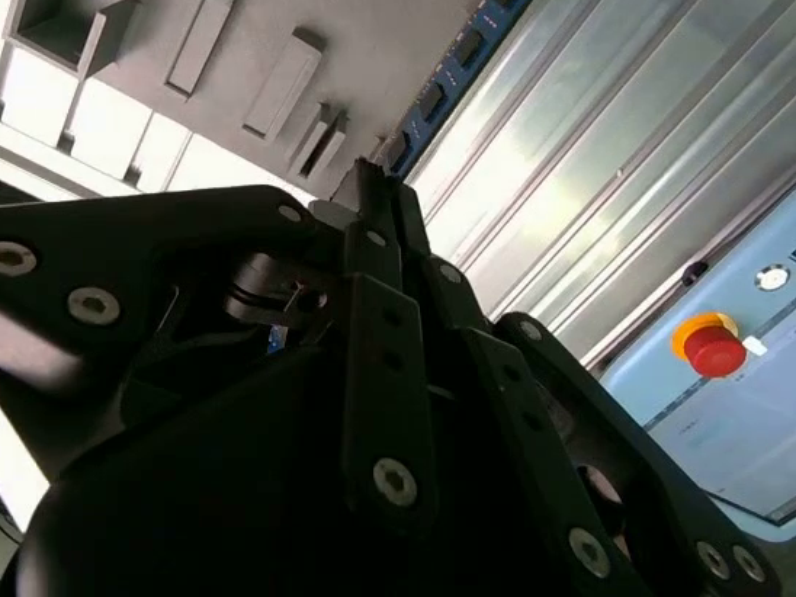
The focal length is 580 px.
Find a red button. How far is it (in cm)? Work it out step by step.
Position in the image: (713, 350)
Edge pixels: (700, 330), (729, 373)
Span in the image = sqrt((729 - 700)^2 + (373 - 330)^2) = 52 px
Actual span: about 2.9 cm
Depth = focal length * actual span / span in the image = 580 * 2.9 / 52 = 32.3 cm
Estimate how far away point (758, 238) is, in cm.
30.3
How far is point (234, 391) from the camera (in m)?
0.08
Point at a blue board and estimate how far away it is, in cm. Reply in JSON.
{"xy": [731, 430], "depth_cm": 37.8}
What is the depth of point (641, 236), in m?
0.34
